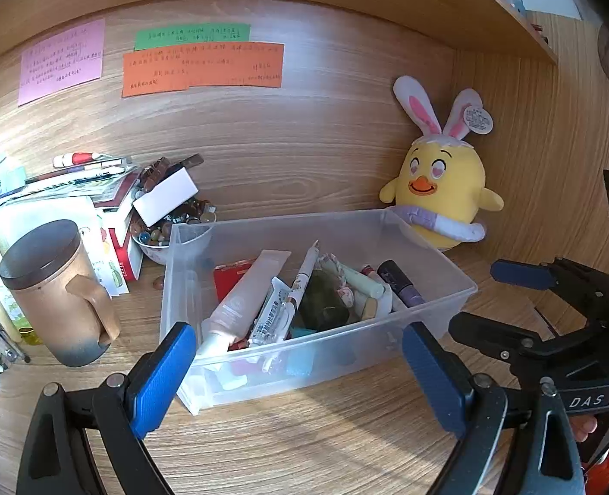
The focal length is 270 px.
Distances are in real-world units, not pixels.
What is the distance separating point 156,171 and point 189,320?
15.8cm

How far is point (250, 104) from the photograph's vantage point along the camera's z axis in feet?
1.001

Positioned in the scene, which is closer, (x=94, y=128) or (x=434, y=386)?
(x=434, y=386)

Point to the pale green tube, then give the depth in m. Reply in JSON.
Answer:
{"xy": [362, 282], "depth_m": 0.249}

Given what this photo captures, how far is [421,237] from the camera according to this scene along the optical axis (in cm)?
27.1

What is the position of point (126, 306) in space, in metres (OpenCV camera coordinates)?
(-0.197, 0.065, 0.240)

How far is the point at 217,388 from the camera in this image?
0.152 meters

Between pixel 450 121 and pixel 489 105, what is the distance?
0.275ft

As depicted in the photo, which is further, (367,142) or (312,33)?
(367,142)

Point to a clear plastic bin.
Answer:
[429, 313]

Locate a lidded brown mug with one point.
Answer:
(58, 301)

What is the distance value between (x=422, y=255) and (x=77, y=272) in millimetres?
328

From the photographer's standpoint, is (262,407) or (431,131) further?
(431,131)

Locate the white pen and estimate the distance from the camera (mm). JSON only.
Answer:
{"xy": [305, 270], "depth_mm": 239}

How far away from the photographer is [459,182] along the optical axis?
312mm

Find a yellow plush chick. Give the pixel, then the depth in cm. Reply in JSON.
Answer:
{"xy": [438, 188], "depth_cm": 32.8}

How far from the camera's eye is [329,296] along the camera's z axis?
235 mm

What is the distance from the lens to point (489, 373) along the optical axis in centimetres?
20.1

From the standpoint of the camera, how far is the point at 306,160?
0.377m

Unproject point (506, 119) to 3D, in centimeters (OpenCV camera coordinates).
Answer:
(31.6, -20.1, 28.9)

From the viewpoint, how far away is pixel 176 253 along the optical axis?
0.217m

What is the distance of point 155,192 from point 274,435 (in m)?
0.259
